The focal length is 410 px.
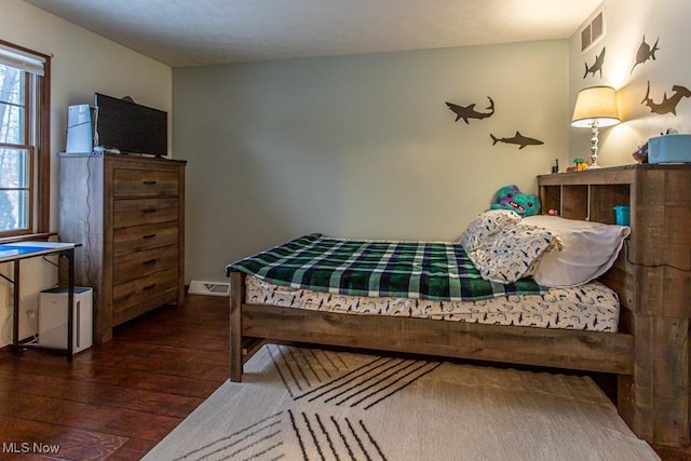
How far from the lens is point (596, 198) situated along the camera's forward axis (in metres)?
2.54

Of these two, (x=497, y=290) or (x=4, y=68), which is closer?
(x=497, y=290)

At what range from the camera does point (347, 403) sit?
2129 millimetres

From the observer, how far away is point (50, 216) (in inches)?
121

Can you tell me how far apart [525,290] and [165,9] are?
299 centimetres

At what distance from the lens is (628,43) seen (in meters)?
2.54

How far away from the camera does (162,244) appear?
144 inches

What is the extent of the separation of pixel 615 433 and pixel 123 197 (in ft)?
11.2

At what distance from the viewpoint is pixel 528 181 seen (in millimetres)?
3645

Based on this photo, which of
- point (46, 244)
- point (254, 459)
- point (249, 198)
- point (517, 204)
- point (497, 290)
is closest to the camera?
point (254, 459)

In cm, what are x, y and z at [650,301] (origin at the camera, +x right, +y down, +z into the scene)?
(135, 31, 183)

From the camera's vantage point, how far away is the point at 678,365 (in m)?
1.84

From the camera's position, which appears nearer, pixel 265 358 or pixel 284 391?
pixel 284 391

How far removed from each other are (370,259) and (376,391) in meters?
0.88

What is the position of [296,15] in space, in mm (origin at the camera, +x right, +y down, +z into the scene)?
(-363, -1587, 3062)

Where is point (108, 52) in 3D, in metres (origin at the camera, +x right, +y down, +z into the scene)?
(-2.04, -1.53, 3.57)

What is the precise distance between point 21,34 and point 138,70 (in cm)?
113

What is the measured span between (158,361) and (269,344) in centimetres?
72

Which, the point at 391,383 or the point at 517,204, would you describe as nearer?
the point at 391,383

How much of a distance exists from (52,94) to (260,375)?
2564 mm

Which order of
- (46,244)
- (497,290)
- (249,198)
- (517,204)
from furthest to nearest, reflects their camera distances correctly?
(249,198)
(517,204)
(46,244)
(497,290)

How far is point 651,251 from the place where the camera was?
182 cm

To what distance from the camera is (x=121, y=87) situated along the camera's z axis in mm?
3715
